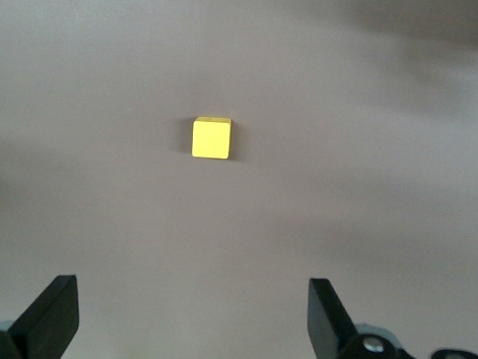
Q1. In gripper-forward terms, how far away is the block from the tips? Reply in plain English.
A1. I'd say 14.7 in.

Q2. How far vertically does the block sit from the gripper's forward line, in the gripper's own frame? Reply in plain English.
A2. About 1.0 in up.

